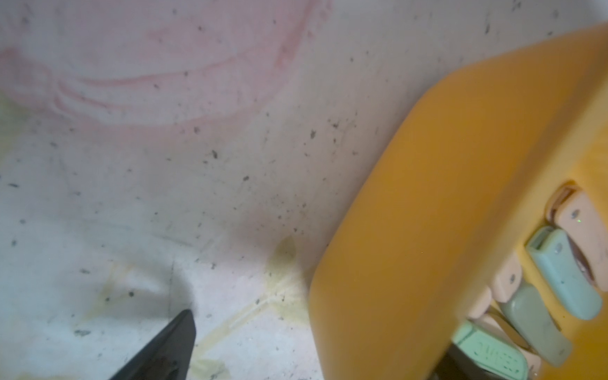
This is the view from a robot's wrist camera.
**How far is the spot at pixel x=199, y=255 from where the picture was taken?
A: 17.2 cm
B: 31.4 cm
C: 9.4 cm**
C

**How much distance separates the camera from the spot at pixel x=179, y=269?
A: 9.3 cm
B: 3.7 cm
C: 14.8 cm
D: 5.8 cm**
A

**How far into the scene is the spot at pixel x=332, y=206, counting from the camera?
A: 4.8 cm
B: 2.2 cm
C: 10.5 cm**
C

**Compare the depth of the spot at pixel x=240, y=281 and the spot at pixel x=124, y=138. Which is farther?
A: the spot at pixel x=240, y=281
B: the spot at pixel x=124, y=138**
A

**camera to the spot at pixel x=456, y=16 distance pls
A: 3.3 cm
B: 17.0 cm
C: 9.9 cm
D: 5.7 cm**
C

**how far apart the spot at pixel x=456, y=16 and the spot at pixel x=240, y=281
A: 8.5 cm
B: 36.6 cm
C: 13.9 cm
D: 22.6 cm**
C

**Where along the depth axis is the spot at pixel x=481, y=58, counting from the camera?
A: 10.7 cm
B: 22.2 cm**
A

